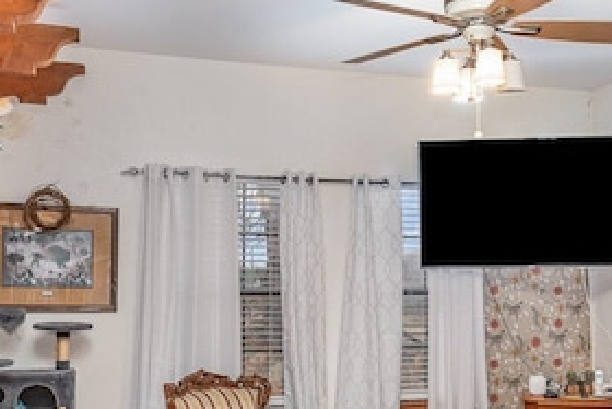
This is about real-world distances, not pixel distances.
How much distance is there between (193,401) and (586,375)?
2.54m

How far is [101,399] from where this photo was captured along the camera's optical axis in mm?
4810

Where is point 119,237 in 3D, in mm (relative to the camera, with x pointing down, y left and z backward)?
(202, 1087, -4937)

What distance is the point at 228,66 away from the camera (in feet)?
17.1

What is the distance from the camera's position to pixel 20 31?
409cm

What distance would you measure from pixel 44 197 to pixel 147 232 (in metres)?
0.59

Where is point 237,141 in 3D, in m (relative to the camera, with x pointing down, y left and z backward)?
(-0.38, 0.41, -5.17)

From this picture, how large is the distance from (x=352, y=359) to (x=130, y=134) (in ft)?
6.27

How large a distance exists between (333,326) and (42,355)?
1729mm

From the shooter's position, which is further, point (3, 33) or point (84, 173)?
point (84, 173)

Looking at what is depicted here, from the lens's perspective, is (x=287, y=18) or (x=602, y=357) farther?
(x=602, y=357)

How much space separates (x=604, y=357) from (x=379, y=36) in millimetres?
2696

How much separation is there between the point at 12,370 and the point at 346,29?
253 cm

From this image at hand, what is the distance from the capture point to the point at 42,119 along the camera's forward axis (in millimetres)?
4930

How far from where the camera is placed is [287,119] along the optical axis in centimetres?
528

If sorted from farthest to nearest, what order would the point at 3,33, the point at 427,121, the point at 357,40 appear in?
the point at 427,121
the point at 357,40
the point at 3,33

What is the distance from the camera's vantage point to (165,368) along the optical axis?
187 inches

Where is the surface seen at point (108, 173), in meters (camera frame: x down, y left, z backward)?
(-0.17, 1.15, -4.97)

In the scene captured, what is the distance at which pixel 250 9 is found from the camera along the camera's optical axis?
423 cm

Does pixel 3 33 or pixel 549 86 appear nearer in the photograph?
pixel 3 33

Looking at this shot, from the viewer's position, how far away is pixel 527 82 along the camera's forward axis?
5571mm

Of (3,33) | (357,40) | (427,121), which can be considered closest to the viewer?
(3,33)

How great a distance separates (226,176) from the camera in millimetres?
5054
